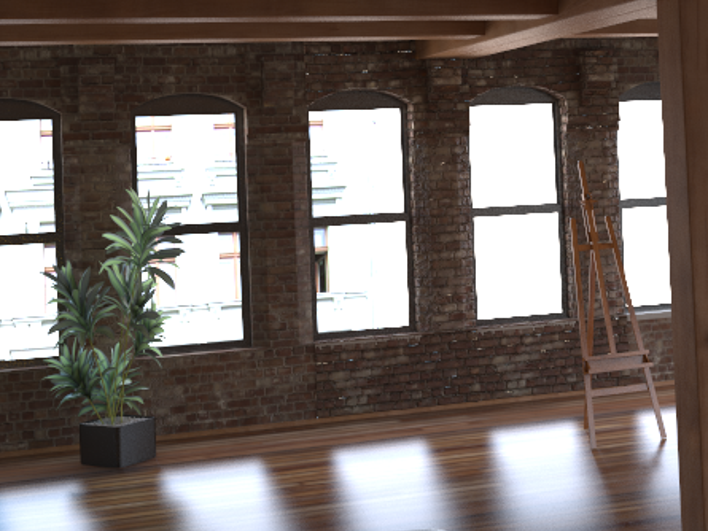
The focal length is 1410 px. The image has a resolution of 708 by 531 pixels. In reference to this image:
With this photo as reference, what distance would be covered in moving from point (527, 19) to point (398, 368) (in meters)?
3.92

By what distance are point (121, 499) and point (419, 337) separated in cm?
342

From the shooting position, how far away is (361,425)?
1212cm

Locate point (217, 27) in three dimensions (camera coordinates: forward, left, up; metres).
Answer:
(10.01, 0.97, 1.68)

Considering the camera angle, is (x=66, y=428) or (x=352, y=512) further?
(x=66, y=428)

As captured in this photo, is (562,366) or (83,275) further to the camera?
(562,366)

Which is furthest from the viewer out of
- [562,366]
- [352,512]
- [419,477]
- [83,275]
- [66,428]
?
[562,366]

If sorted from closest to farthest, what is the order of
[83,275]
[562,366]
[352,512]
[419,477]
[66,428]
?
[352,512], [419,477], [83,275], [66,428], [562,366]

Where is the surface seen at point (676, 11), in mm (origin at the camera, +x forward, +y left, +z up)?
(7719, -1813, 1419)

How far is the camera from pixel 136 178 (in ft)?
39.4

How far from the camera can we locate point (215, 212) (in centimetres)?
1219

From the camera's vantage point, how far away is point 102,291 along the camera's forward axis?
11.0 m

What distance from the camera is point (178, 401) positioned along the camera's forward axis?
12.0 meters

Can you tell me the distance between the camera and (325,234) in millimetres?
12417

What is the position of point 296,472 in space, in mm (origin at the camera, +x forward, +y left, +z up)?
(10452, 395, -1472)

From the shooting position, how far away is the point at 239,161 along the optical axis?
12.2 m

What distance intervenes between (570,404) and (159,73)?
4.53 m

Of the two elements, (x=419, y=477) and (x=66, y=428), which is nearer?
(x=419, y=477)

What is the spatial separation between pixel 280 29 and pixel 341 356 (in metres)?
3.35

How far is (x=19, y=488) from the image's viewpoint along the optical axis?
10546 mm

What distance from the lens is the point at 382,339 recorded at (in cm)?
1243

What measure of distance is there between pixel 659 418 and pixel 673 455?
643mm

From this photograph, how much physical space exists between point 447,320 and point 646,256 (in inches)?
82.3
